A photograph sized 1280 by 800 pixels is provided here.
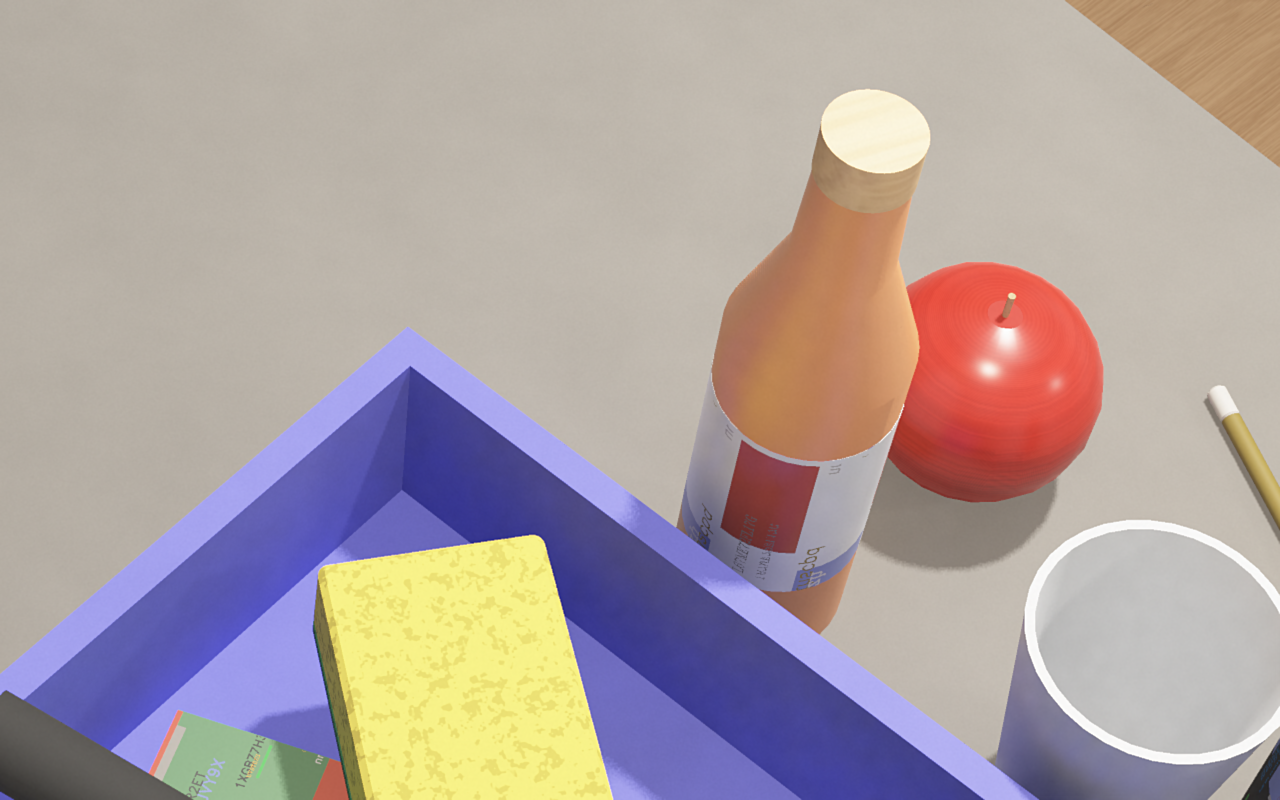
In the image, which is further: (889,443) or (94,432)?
(94,432)

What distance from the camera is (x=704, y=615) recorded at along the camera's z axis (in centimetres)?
84.6

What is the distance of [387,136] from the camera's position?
3.363 ft

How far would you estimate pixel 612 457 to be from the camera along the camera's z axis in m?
0.951

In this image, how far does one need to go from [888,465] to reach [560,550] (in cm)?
14.1

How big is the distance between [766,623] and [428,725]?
0.358ft

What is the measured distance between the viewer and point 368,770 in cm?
78.6

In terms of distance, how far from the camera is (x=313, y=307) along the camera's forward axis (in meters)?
0.975

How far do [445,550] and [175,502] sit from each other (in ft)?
0.439

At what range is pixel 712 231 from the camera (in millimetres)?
1015

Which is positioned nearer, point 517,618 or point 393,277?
point 517,618

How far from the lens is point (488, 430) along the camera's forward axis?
34.03 inches

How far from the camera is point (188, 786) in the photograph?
821 mm

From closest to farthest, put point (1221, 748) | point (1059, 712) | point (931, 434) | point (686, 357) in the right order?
point (1059, 712)
point (1221, 748)
point (931, 434)
point (686, 357)

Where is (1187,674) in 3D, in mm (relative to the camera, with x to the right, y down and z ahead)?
(174, 87, 865)

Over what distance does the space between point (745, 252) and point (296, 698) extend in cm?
25.0

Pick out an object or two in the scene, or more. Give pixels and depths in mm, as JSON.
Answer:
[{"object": "bottle", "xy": [813, 369], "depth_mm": 791}]

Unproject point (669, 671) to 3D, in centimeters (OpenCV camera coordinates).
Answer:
(1.0, 8.8, 88.4)
